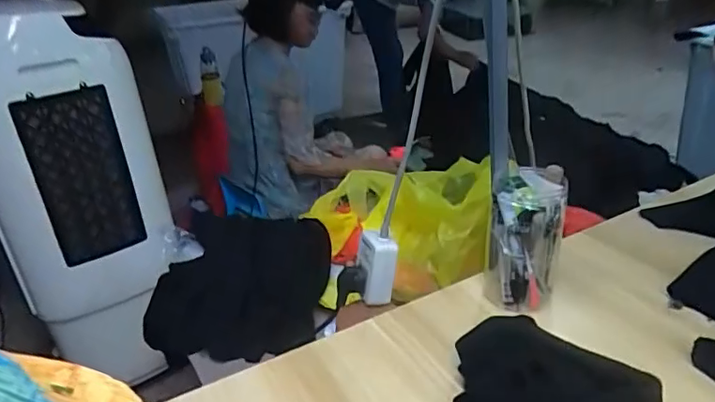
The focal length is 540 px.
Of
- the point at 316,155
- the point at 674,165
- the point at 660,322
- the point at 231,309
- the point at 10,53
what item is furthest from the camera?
the point at 674,165

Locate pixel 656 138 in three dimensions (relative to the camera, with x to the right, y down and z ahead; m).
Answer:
(1.404, -0.295, 2.537)

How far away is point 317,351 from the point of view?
1.954 feet

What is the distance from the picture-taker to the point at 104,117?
114.8 centimetres

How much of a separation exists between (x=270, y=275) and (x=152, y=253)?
45.2 cm

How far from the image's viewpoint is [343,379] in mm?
560

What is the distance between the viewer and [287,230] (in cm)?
95.7

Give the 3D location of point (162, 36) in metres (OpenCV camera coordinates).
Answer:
(-0.910, -0.772, 2.519)

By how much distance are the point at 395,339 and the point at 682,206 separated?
1.650 ft

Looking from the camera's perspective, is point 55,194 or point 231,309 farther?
point 55,194

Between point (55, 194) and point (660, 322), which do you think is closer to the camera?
point (660, 322)

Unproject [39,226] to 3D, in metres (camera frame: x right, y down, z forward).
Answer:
(-0.668, 0.053, 1.134)

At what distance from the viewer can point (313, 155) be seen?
4.995 feet

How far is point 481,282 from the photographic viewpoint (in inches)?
26.22

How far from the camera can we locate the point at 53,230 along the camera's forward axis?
1148mm

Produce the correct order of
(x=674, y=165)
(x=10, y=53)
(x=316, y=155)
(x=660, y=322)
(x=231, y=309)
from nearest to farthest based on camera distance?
(x=660, y=322) < (x=231, y=309) < (x=10, y=53) < (x=316, y=155) < (x=674, y=165)

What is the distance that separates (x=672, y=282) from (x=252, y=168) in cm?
126.4

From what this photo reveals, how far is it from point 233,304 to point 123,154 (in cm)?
48.5

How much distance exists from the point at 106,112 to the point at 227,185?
62.6cm

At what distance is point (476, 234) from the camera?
0.790 m

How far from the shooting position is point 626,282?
65.6 centimetres

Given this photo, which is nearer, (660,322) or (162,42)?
(660,322)

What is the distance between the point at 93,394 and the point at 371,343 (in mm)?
403
